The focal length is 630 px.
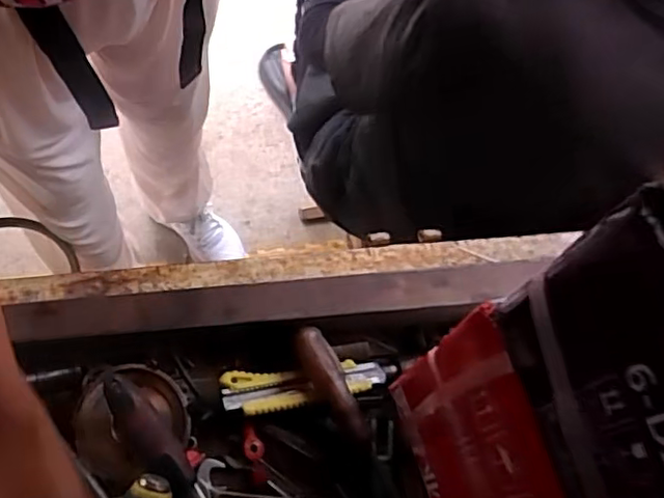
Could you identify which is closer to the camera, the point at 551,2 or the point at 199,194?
the point at 551,2

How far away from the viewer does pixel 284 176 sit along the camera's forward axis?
141.3 cm

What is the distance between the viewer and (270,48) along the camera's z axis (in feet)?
5.015

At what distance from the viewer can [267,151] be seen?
144.3 cm

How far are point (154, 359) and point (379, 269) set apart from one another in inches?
9.22

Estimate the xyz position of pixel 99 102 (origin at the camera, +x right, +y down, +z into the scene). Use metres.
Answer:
(-0.224, -0.142, 0.568)

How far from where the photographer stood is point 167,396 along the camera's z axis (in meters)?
0.535

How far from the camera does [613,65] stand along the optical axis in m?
0.596

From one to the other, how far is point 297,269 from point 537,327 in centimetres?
34.0

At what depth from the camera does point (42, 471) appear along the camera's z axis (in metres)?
0.289

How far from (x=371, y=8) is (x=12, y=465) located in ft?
1.842

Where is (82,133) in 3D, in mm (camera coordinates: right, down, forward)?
(-314, -146, 740)

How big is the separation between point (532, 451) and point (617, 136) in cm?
36.8

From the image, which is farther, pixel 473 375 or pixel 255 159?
pixel 255 159

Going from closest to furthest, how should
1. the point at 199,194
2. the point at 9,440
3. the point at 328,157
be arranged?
the point at 9,440 < the point at 328,157 < the point at 199,194

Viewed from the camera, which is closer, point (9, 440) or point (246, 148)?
point (9, 440)

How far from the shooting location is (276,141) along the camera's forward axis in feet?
4.761

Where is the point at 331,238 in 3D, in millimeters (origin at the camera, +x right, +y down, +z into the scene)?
(-11, -24, 1356)

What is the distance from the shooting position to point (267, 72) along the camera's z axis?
152.4 cm

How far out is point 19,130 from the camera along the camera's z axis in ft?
2.029

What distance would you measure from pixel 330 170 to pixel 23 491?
28.59 inches

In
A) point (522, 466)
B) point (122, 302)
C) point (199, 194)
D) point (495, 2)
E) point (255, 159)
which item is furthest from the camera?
point (255, 159)

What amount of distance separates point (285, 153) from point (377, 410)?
0.945 m
